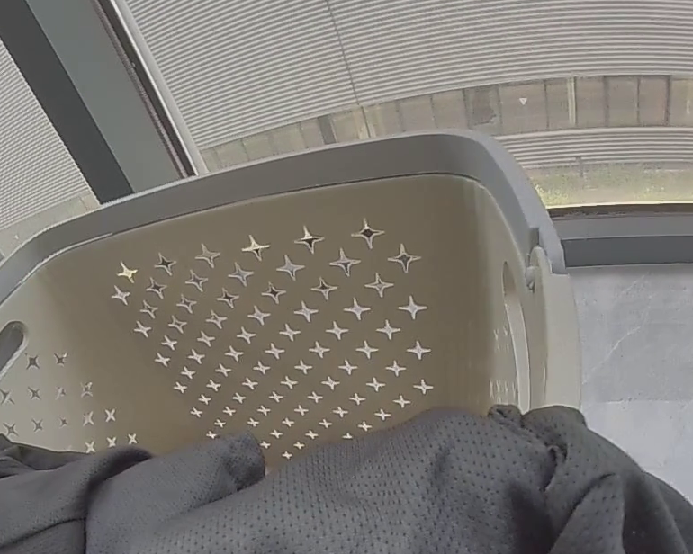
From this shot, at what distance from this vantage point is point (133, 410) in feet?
1.301

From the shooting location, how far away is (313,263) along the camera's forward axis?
302 millimetres

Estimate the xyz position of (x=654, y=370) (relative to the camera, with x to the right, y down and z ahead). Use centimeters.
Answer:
(32.2, 7.5, 45.3)

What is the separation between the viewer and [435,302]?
0.290m

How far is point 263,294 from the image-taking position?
322 millimetres

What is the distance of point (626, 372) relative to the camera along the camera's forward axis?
0.456 metres

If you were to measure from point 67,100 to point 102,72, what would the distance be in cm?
7.2

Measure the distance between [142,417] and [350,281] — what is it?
0.251 meters

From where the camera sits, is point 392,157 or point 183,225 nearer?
point 392,157

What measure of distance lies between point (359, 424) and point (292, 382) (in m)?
0.063

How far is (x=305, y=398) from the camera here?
1.171 ft

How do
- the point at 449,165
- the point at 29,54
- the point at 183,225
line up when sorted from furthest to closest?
the point at 29,54 → the point at 183,225 → the point at 449,165

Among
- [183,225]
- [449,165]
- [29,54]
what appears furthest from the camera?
[29,54]

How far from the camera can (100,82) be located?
59.4 cm

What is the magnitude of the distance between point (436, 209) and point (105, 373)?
12.26 inches

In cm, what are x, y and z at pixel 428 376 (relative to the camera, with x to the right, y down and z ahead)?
(5.7, 6.5, 31.9)

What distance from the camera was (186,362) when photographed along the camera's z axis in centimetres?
37.0

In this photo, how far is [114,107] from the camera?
24.29 inches

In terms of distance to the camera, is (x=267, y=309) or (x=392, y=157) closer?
(x=392, y=157)

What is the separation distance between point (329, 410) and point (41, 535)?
26.4cm

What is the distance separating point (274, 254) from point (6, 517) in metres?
0.222

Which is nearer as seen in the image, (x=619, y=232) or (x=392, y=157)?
(x=392, y=157)

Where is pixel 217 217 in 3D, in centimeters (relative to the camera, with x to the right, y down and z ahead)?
(-8.1, -4.1, 30.2)
